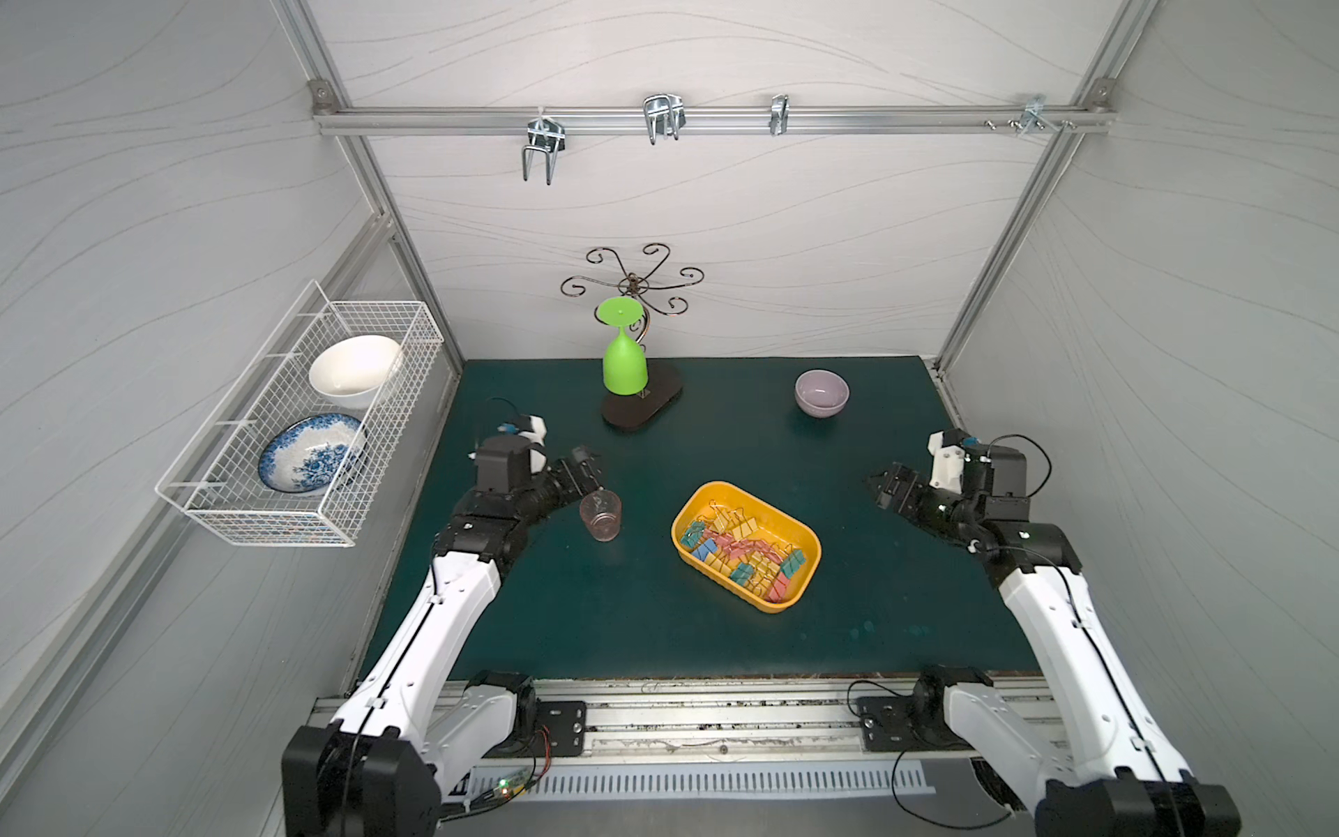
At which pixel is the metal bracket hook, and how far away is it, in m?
(1034, 115), 0.787 m
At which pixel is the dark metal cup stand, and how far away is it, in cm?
(665, 385), 118.3 cm
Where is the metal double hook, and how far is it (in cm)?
(546, 136), 80.3 cm
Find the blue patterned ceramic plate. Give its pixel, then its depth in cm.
(320, 451), 66.6 cm
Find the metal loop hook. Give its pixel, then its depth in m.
(665, 114), 0.782 m
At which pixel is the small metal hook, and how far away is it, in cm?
(778, 123), 80.0 cm
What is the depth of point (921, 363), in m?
1.271
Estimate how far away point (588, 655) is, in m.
0.813
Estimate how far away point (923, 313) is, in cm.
117.6
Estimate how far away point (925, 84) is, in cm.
81.9
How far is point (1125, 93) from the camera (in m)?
0.777
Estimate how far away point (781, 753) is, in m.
0.733
